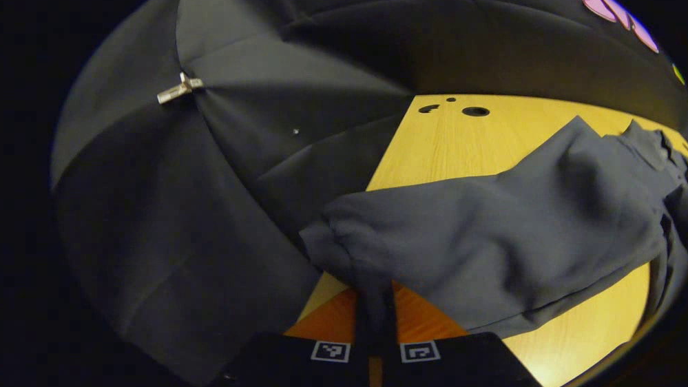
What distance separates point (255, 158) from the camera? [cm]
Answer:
47.9
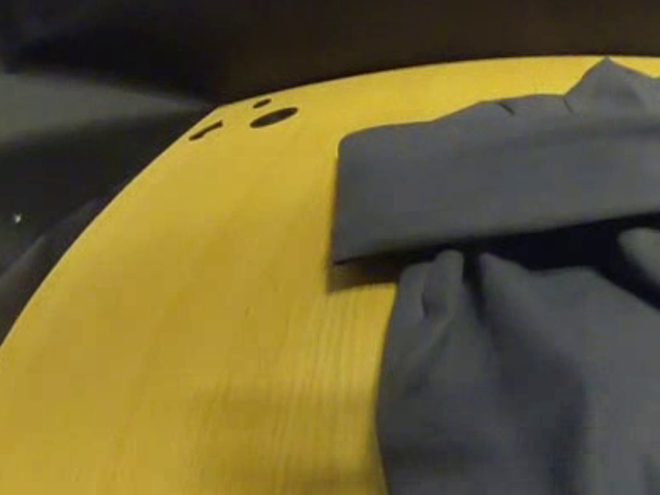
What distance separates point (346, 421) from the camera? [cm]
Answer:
19.3
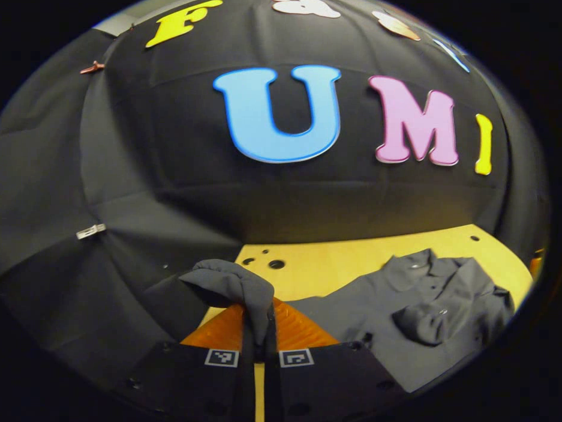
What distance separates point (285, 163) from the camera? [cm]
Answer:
49.4
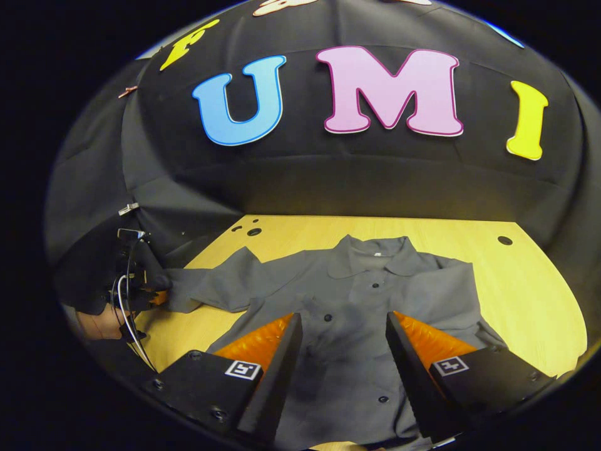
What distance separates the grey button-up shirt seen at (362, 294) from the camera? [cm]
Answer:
36.4
